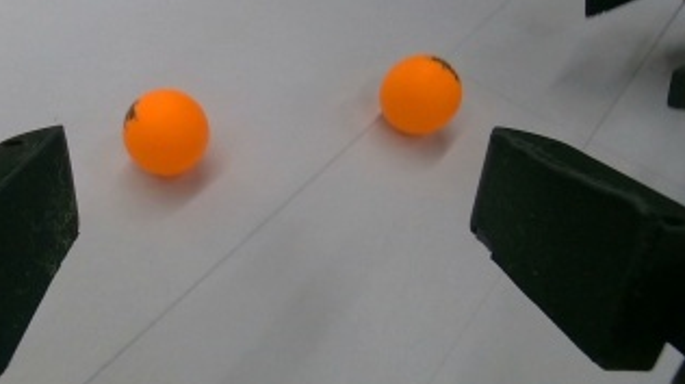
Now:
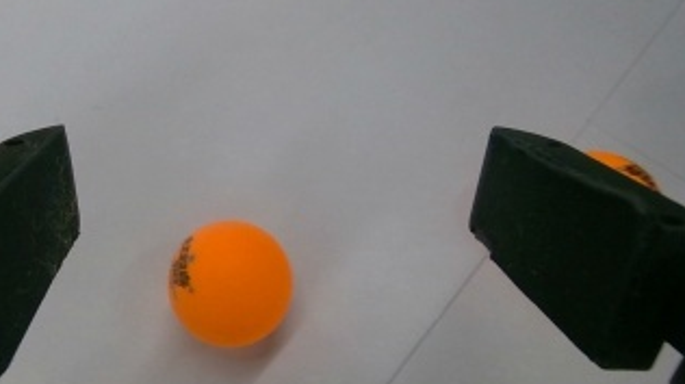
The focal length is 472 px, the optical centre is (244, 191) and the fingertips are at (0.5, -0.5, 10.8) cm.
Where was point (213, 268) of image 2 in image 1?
[153, 108]
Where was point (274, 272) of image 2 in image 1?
[197, 122]
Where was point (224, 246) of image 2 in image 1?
[162, 98]
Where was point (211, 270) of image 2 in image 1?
[151, 109]
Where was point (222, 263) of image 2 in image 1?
[159, 106]
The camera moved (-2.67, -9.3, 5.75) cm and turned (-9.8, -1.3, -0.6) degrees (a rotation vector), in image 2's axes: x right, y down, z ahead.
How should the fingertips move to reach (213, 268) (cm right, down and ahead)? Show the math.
Same point in image 1: (153, 108)
Lens distortion: small
With the camera's turn undone = (153, 108) rotated by (9.8, 1.3, 0.6) degrees = (161, 21)
Parallax in y = 21 - 268 = -247 px
Pixels from centre = 21 - 191 = -170 px
Depth = (focal length * move down - pixels from centre * move ahead) / parallax = (472 * (-9.3) - (-170) * 5.75) / (-247) = (-4389.6 - (-977.5)) / (-247) = -3412.1 / (-247) = 13.8 cm
Right of the camera = (x - centre x) * depth / focal length = (213 - 244) * 13.8 / 472 = -0.9 cm
Down from the camera = (y - centre y) * depth / focal length = (268 - 191) * 13.8 / 472 = 2.3 cm
From the fingertips = (right, down, depth) - fingertips = (-0.9, 2.3, 13.8) - (0.5, -0.5, 10.8) = (-1.4, 2.8, 3.0) cm
Between the fingers? no
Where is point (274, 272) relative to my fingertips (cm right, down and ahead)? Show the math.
Same point in image 1: (197, 122)
Lens distortion: small
With the camera's turn undone = (197, 122) rotated by (9.8, 1.3, 0.6) degrees = (207, 36)
Parallax in y = 36 - 272 = -236 px
Pixels from centre = 36 - 191 = -155 px
Depth = (focal length * move down - pixels from centre * move ahead) / parallax = (472 * (-9.3) - (-155) * 5.75) / (-236) = (-4389.6 - (-891.25)) / (-236) = -3498.35 / (-236) = 14.8 cm
Right of the camera = (x - centre x) * depth / focal length = (274 - 244) * 14.8 / 472 = 0.9 cm
Down from the camera = (y - centre y) * depth / focal length = (272 - 191) * 14.8 / 472 = 2.5 cm
From the fingertips = (right, down, depth) - fingertips = (0.9, 2.5, 14.8) - (0.5, -0.5, 10.8) = (0.4, 3.0, 4.0) cm
Between the fingers? no
